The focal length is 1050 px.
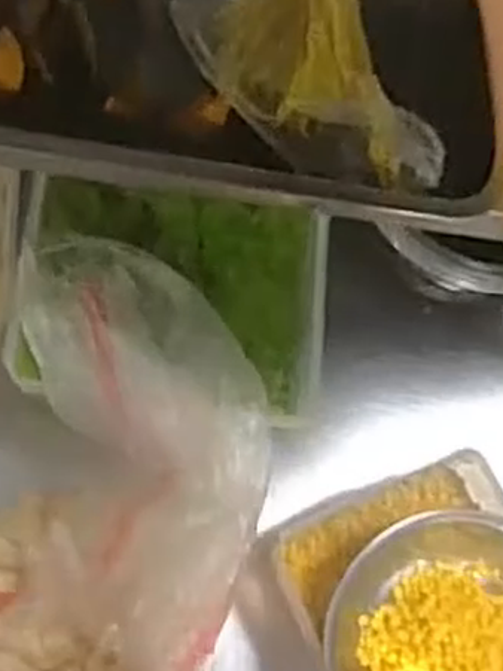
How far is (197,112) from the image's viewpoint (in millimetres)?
645

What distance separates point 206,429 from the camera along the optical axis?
0.790 metres

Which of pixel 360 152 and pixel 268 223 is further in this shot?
pixel 268 223

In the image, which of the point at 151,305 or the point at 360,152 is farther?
the point at 151,305

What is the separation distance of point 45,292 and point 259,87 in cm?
23.8

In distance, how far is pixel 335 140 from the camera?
647 mm

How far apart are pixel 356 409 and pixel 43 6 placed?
0.552 metres

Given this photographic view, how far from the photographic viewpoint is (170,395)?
786 mm

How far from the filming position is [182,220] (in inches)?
35.77

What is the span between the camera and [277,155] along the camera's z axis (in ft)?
2.100

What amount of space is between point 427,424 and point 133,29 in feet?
1.744

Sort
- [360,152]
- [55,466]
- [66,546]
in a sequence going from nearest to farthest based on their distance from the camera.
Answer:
[360,152]
[66,546]
[55,466]

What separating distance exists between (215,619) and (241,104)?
0.406 m

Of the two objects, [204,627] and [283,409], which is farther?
[283,409]

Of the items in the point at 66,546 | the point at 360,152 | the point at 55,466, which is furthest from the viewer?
the point at 55,466

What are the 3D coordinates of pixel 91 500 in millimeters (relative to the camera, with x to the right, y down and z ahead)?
(-124, 128, 803)

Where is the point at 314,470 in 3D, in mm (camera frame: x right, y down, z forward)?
(65, 140, 1084)

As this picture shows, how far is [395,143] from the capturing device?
0.640 meters

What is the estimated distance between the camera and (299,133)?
2.110 ft

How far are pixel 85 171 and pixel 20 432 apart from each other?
11.32 inches

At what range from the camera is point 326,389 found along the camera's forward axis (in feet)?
3.527

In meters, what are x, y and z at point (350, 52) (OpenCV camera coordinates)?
(0.057, -0.165, 0.648)

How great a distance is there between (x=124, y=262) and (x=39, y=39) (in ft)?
0.714
